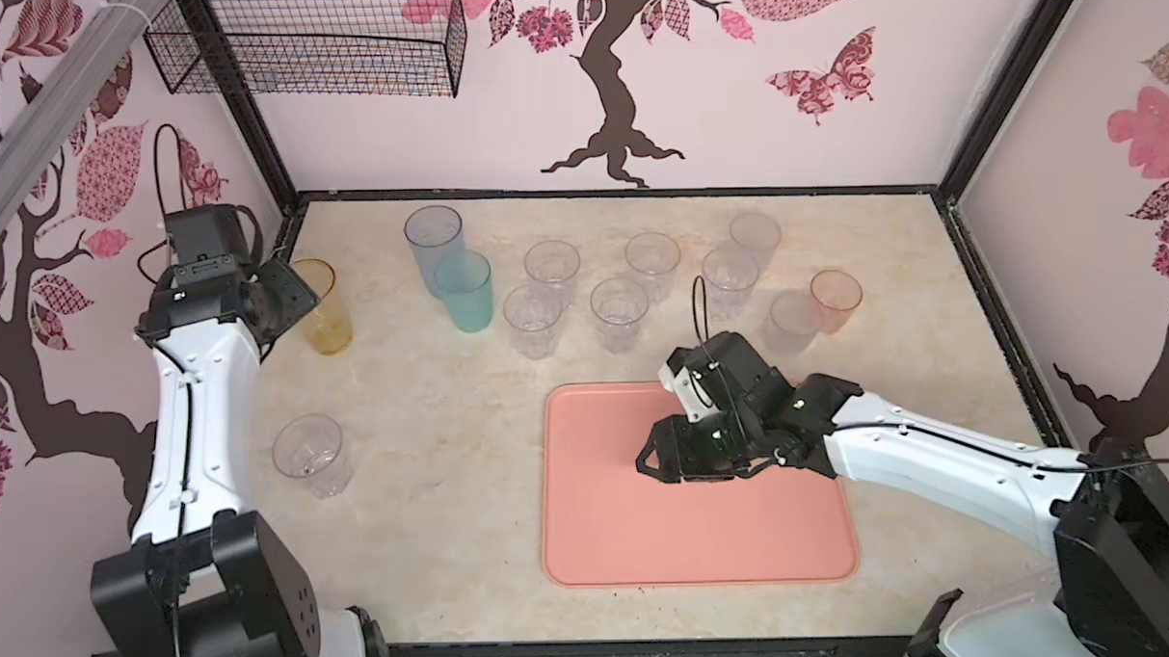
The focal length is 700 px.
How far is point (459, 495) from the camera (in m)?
0.899
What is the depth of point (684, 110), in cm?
116.8
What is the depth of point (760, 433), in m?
0.641
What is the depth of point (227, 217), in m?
0.639
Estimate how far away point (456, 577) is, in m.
0.842
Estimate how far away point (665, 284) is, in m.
1.088
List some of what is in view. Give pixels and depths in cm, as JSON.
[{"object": "blue-grey plastic cup", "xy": [434, 233], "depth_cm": 104.3}, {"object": "teal plastic cup", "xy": [465, 279], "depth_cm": 108.3}, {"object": "black wire basket", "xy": [405, 37], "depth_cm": 81.1}, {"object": "pale pink cup", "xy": [794, 322], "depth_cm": 105.1}, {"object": "orange-pink cup", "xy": [836, 294], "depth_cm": 100.6}]
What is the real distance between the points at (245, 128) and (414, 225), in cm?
34.5
